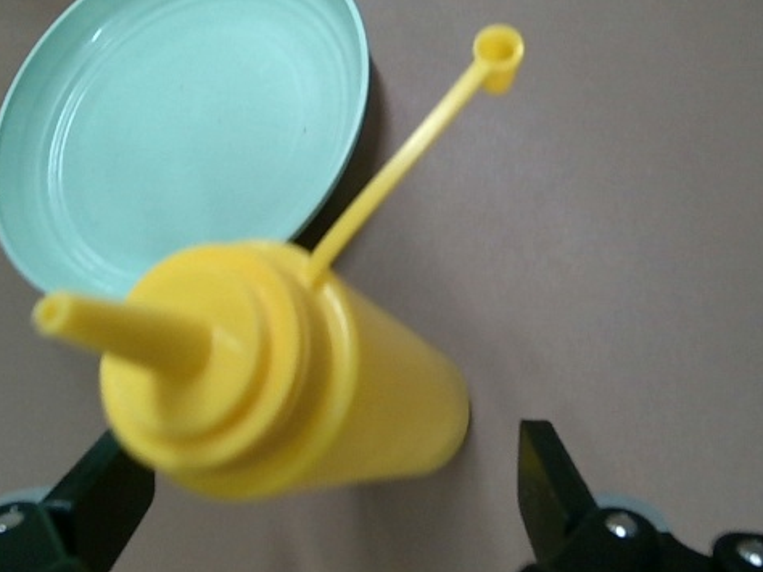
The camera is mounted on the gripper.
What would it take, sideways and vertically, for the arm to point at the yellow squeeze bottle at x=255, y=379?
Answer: 1.0 cm to the left / 4.0 cm up
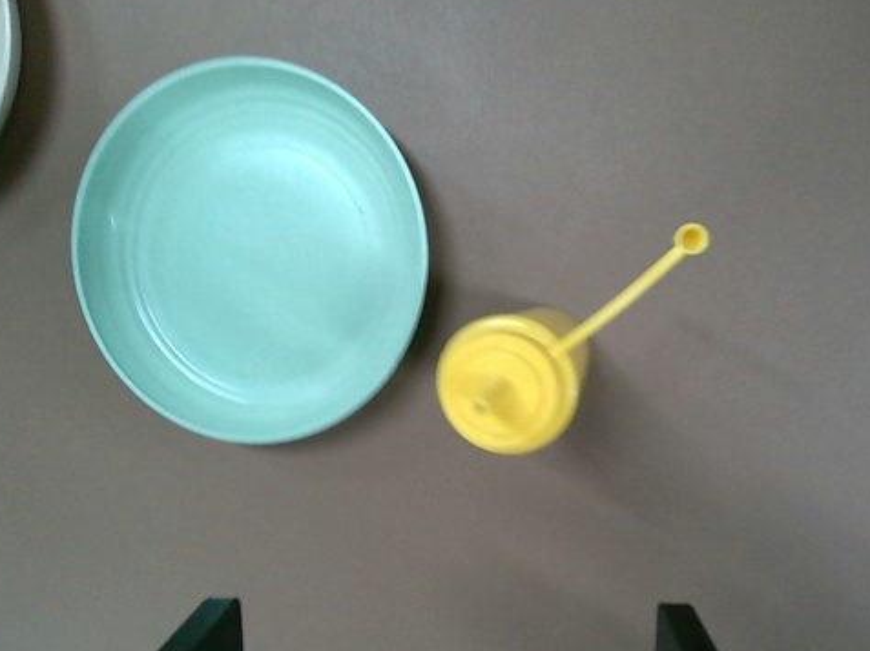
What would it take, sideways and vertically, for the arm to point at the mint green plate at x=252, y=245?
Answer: 12.5 cm to the left / 9.8 cm up
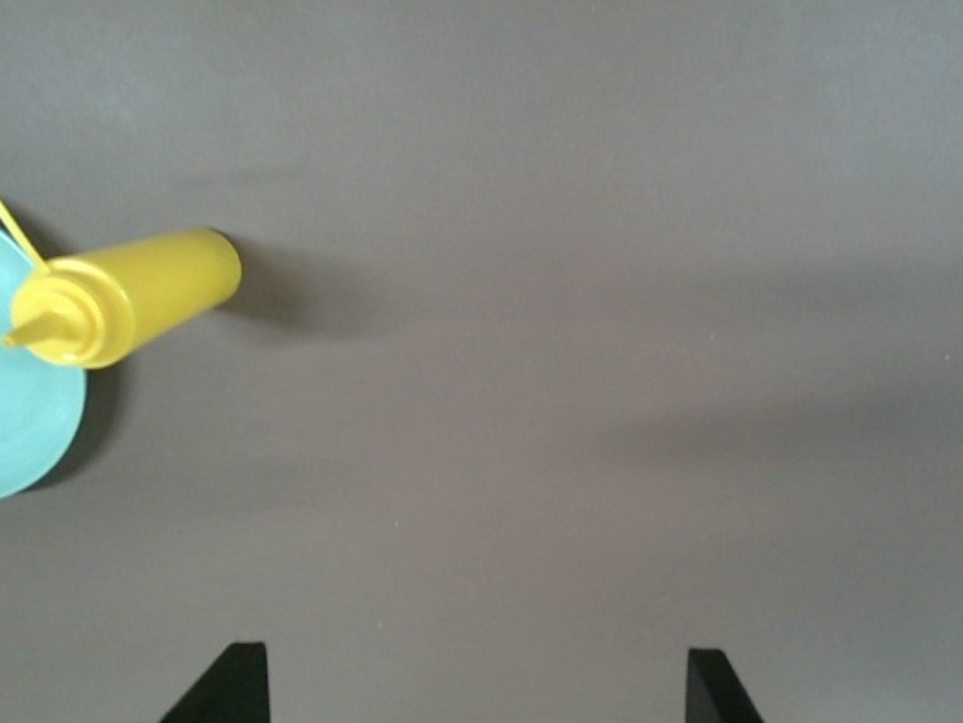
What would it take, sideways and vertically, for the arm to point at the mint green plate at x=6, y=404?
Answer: 32.0 cm to the left / 2.6 cm up
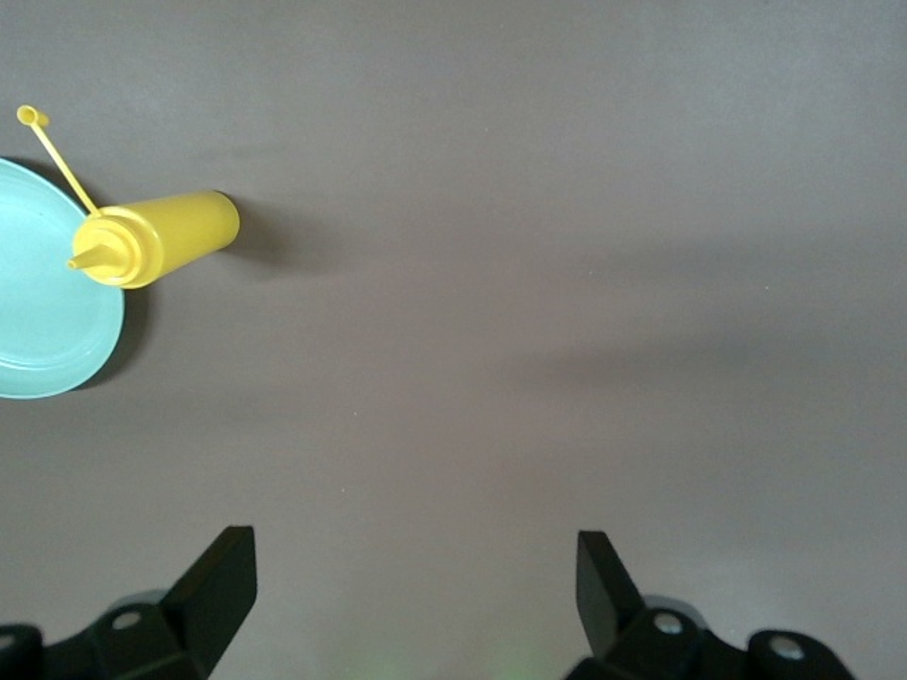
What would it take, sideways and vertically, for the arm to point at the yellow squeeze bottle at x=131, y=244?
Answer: 17.1 cm to the left / 9.8 cm up
